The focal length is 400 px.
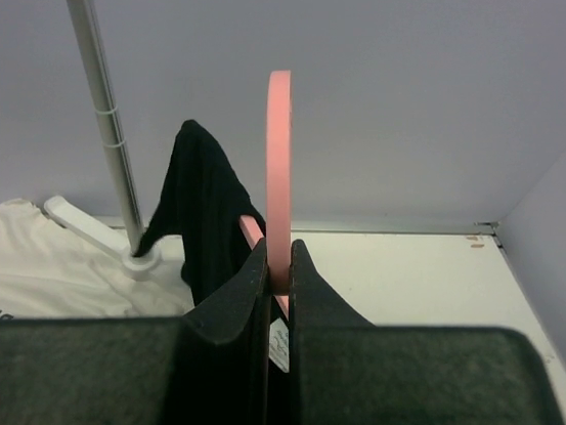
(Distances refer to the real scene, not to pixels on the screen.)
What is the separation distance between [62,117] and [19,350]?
0.602m

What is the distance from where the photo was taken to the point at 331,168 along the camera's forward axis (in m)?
0.666

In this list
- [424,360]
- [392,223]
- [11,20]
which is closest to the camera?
[424,360]

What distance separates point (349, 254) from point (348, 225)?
0.070 metres

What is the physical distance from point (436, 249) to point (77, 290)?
60.6cm

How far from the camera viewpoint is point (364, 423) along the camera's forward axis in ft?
0.100

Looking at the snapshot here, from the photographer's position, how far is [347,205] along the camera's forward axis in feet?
2.434

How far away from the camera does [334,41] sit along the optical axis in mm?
499

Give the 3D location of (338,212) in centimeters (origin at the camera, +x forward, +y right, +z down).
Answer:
(75.2, 10.5, 0.0)

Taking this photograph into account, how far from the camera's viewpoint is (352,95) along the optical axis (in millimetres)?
563

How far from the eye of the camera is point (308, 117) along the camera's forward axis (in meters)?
0.585

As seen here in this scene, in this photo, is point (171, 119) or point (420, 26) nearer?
point (420, 26)

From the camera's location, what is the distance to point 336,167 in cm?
66.5

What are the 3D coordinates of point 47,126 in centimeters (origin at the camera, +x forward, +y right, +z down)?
(56.0, -32.5, -11.9)

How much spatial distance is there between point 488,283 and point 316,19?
1.802ft

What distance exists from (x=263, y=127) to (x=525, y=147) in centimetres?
46.2

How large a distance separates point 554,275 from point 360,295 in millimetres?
366

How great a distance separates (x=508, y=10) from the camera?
1.597 ft

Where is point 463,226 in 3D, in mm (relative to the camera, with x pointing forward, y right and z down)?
(809, 374, 30)

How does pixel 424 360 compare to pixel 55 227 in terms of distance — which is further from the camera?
pixel 55 227

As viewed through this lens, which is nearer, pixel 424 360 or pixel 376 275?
pixel 424 360

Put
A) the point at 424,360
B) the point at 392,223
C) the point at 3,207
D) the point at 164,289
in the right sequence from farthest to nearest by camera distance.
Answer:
the point at 392,223
the point at 3,207
the point at 164,289
the point at 424,360

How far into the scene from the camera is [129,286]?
23.42 inches
